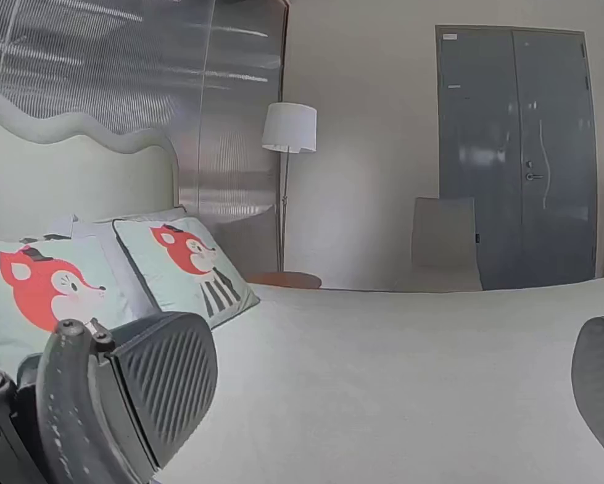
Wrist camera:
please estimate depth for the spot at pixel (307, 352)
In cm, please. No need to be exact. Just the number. 92
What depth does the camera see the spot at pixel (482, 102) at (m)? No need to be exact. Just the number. 2.44
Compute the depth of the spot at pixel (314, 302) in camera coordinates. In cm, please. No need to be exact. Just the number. 130
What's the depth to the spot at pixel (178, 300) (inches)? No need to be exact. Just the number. 39
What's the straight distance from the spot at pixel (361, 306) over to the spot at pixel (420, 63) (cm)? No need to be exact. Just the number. 228
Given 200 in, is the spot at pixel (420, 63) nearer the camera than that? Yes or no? yes
